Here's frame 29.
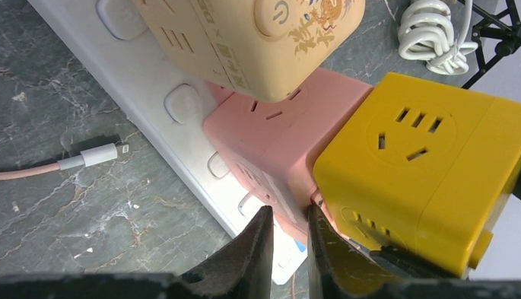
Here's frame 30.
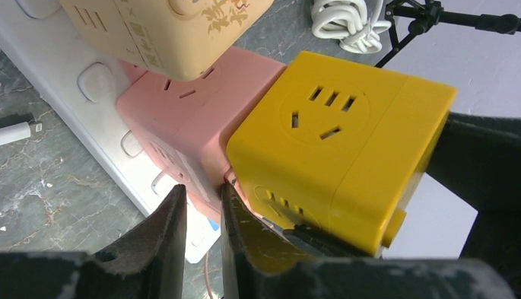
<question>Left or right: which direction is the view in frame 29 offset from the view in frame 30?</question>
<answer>left</answer>
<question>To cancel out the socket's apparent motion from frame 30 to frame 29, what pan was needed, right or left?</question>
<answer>right</answer>
